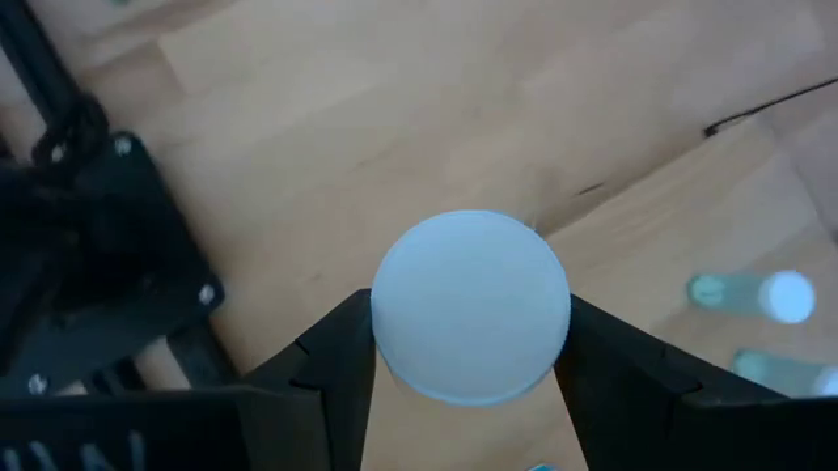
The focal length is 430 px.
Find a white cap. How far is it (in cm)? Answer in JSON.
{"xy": [469, 285], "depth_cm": 9.5}
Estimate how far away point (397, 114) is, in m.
0.31
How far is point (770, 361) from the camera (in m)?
0.27
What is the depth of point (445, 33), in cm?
31.5
